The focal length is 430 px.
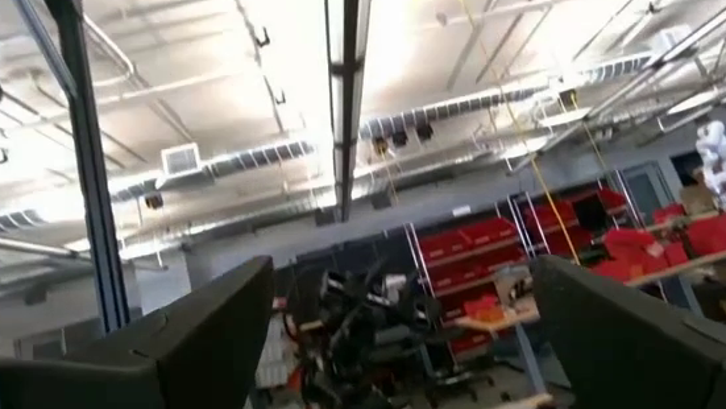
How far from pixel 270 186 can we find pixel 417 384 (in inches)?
108.91

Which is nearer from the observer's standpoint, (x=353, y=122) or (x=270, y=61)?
(x=353, y=122)

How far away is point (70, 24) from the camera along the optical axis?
0.81m

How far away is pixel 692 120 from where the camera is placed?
17.927ft

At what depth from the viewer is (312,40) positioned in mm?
3309

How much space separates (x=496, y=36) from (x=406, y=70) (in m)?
0.83

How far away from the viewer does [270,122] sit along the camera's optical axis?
14.289 feet

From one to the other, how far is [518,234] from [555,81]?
1.64 metres

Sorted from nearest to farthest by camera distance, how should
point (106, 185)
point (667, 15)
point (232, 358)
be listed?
point (232, 358) < point (106, 185) < point (667, 15)

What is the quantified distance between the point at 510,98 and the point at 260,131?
2.68 metres

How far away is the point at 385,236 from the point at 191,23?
121.49 inches

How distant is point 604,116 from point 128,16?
5176 millimetres

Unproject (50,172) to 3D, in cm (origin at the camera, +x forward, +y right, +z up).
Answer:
(391.6, -292.4, 30.2)

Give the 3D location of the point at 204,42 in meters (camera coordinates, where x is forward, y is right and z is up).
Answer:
(3.036, -1.145, 1.168)

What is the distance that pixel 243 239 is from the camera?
5345mm

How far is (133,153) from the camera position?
167.18 inches

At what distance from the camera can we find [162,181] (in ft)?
14.03

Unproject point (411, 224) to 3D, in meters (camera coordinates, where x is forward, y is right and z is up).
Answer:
(5.028, 0.576, -0.241)

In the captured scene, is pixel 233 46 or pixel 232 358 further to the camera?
pixel 233 46

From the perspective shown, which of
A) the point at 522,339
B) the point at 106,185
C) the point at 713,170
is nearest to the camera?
the point at 106,185

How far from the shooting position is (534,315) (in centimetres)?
232.8

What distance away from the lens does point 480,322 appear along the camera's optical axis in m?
2.48

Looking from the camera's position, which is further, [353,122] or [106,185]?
[353,122]
